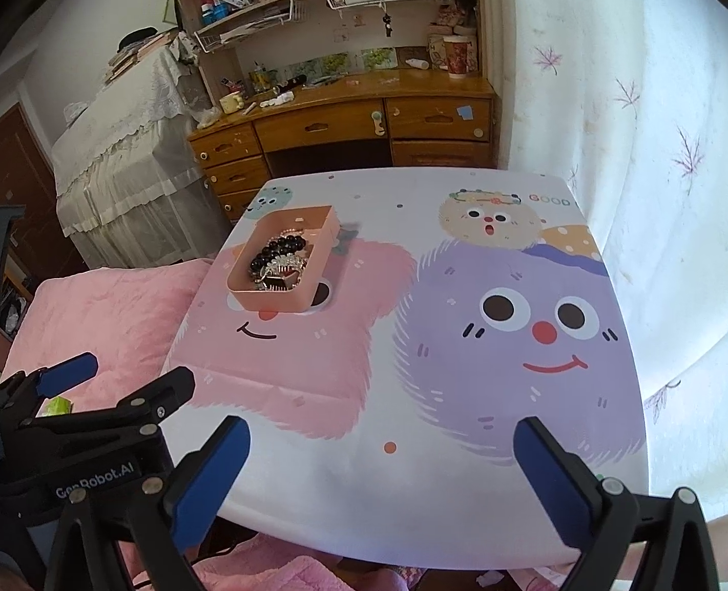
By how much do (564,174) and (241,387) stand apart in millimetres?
712

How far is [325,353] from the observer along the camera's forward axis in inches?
14.82

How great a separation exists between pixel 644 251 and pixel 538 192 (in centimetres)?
28.4

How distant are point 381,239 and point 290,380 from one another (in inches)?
10.00

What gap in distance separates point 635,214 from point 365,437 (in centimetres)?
42.5

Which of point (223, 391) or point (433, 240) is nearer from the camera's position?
point (223, 391)

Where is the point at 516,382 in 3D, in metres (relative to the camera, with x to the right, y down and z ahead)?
(0.168, 0.094, 0.306)

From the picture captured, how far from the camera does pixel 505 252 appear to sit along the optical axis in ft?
1.401

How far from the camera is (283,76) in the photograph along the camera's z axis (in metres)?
1.282

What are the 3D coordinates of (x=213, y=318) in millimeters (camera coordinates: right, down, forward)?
(-236, 31, 453)

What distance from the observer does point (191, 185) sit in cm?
125.8

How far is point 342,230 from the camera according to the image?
519mm

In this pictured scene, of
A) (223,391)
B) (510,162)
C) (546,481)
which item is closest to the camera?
(546,481)

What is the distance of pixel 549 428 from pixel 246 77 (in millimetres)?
1780

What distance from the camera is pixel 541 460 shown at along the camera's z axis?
0.258 feet

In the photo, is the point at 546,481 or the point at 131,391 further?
the point at 131,391

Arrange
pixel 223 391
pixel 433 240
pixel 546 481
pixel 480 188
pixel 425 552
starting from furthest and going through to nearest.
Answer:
pixel 480 188 > pixel 433 240 > pixel 223 391 > pixel 425 552 > pixel 546 481

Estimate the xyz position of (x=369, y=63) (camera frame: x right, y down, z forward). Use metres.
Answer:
(0.007, -1.103, 1.188)

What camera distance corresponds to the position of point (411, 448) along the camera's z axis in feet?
0.941

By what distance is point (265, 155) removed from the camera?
1.124m

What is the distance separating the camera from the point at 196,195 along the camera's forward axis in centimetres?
130.1

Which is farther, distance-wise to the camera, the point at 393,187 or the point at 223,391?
the point at 393,187

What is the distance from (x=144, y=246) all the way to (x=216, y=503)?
1.899 m
